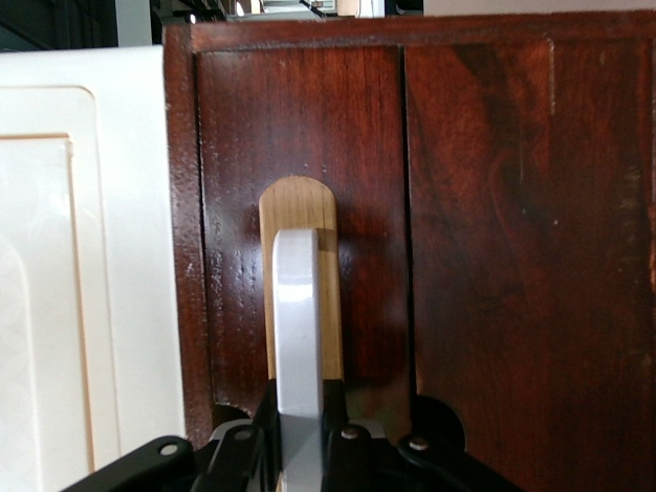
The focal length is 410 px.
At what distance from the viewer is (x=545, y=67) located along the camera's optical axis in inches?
5.97

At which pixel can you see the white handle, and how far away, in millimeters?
(298, 319), 125 millimeters

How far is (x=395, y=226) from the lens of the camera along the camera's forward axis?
6.20 inches

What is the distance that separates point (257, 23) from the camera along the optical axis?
0.502 ft

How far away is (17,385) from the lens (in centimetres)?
17.0

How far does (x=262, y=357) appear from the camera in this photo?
163mm

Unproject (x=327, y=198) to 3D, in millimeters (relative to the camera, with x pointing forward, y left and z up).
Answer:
(154, 0, 18)

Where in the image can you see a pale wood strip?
(301,203)

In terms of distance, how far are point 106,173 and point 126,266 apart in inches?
1.49

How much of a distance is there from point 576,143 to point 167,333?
177 millimetres

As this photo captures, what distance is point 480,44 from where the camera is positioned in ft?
0.498

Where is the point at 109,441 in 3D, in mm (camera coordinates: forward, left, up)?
(170, 92, -82)

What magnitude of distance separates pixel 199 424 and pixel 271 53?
150 mm

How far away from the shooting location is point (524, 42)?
151mm

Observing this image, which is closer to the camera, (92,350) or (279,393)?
(279,393)

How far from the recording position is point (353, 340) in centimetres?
16.1

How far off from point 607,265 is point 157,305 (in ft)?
0.586

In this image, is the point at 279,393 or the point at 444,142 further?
the point at 444,142
